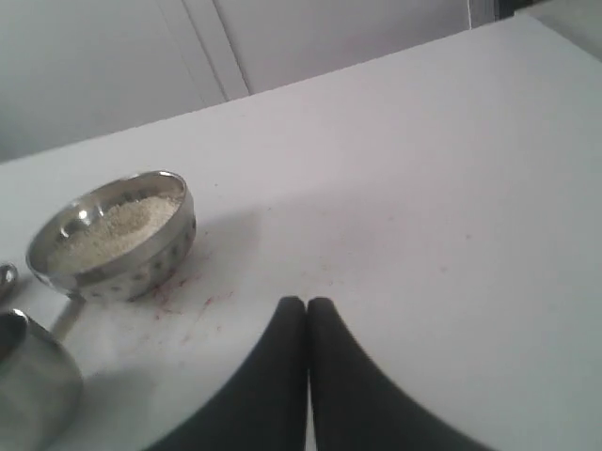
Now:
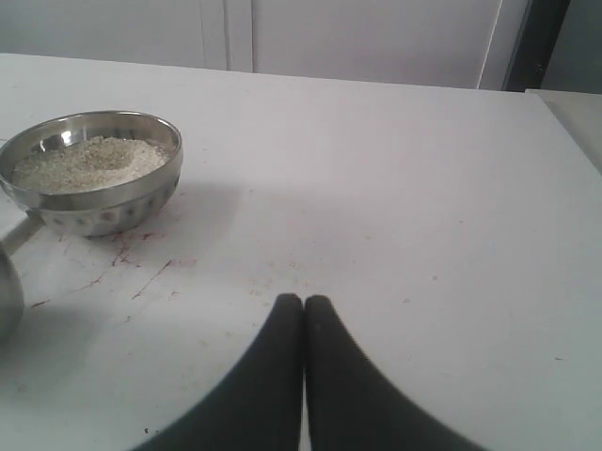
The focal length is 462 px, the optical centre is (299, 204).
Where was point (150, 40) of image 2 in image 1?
[147, 99]
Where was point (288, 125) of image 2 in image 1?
[289, 135]
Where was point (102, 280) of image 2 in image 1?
[151, 336]
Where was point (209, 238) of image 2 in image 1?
[239, 266]
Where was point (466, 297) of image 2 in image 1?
[503, 247]
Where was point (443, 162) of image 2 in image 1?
[449, 120]
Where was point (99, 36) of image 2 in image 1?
[101, 111]
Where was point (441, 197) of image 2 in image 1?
[455, 156]
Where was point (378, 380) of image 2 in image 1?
on the gripper
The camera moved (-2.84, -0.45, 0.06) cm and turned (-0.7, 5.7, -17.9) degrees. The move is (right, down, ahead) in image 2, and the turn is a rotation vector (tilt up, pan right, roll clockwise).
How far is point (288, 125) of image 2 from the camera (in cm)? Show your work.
In image 1: (289, 135)
Lens distortion: small
With the camera's turn undone = (289, 135) rotated by (0.7, -5.7, 17.9) degrees = (266, 122)
Disparity in x = 266 - 288 = -22 px
Pixels from centre = 266 - 299 = -33 px
Depth = (focal length × move right - pixels from centre × move ahead) / disparity = (462 × (-2.84) - (-33) × 0.06) / (-22) = (-1312.08 - (-1.98)) / (-22) = -1310.1 / (-22) = 59.5 cm
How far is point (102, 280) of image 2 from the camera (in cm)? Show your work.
In image 1: (151, 336)
Lens distortion: small
With the camera's turn undone = (151, 336) rotated by (0.7, -5.7, 17.9) degrees = (65, 274)
Disparity in x = 65 - 102 = -37 px
Pixels from centre = 65 - 299 = -234 px
Depth = (focal length × move right - pixels from centre × move ahead) / disparity = (462 × (-2.84) - (-234) × 0.06) / (-37) = (-1312.08 - (-14.04)) / (-37) = -1298.04 / (-37) = 35.1 cm
